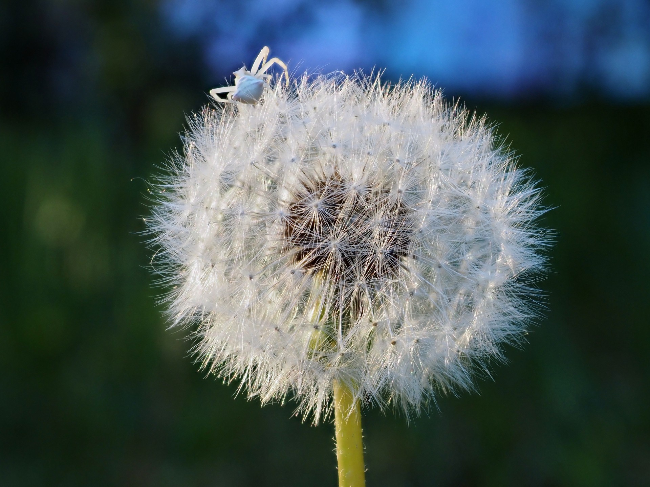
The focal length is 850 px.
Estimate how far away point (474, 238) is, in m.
0.10
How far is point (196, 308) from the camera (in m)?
0.10
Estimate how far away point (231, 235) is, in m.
0.10
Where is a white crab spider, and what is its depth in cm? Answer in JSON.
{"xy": [250, 81], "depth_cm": 9.5}
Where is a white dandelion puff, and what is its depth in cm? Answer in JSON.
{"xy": [347, 243], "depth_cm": 9.2}
